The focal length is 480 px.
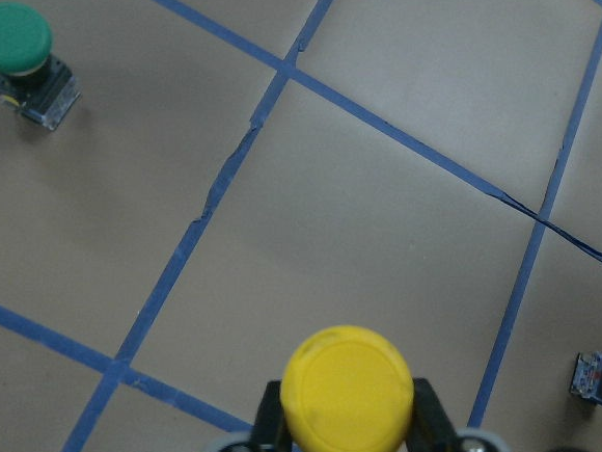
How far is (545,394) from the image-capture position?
1.223ft

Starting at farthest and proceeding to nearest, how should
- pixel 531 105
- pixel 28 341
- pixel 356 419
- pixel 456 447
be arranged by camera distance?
pixel 531 105 > pixel 28 341 > pixel 356 419 > pixel 456 447

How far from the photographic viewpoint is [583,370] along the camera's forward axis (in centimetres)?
38.0

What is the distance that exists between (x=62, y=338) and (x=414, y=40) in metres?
0.342

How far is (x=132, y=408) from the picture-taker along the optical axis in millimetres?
296

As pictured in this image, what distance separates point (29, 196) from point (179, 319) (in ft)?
0.394

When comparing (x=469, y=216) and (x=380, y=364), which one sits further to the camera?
(x=469, y=216)

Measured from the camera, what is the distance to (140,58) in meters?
0.338

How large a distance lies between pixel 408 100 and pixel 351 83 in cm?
4.9

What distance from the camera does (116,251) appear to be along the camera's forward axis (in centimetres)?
31.1

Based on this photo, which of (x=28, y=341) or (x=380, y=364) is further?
(x=28, y=341)

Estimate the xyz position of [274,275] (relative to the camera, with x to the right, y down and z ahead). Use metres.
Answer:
(-0.018, 0.035, 0.335)

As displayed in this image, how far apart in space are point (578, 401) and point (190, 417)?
0.304 meters

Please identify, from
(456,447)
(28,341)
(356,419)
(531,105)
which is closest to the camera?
(456,447)

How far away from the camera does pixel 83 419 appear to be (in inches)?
11.34

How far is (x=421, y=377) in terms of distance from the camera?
1.145ft

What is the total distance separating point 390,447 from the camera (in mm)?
136

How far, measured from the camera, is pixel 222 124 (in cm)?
34.5

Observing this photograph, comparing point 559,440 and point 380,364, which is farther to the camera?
point 559,440

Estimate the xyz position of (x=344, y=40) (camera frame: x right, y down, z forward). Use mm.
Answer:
(34, -146, 381)

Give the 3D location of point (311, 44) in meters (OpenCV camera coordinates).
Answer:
(0.008, -0.139, 0.373)

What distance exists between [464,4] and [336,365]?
0.385 meters

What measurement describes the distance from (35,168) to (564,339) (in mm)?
411
